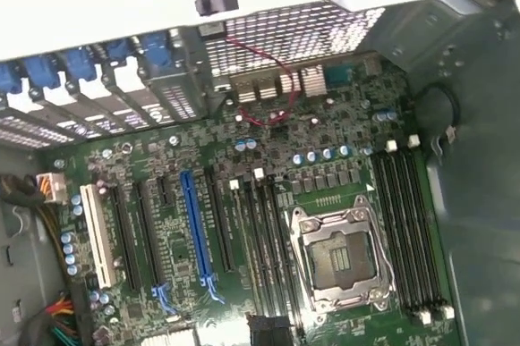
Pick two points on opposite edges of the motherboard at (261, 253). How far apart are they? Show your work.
Physical size ≈ 31.5 cm
Edges: (86, 290), (433, 218)
Apparent size = √((433 - 86)² + (290 - 218)²) = 354 px
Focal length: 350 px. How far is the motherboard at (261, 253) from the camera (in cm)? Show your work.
Distance from the camera = focal length · physical size / apparent size = 350 · 31.5 / 354 = 31.1 cm
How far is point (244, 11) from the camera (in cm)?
16.1
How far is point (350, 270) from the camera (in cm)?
31.1
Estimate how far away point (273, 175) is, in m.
0.309
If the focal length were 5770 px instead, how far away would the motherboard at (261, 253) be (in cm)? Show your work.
Distance from the camera = focal length · physical size / apparent size = 5770 · 31.5 / 354 = 513.4 cm
